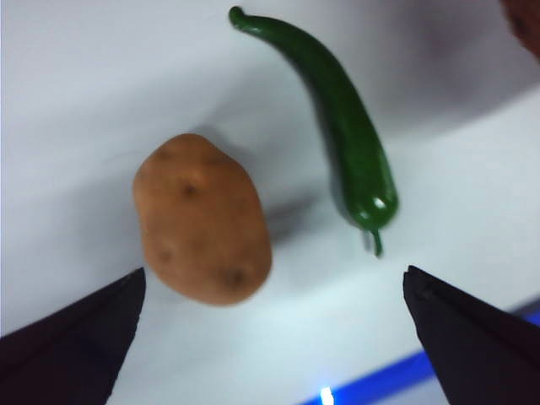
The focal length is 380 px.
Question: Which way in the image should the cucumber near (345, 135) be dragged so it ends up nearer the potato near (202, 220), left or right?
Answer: Left.

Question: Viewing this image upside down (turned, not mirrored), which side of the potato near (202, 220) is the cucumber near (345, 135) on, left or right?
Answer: Left.

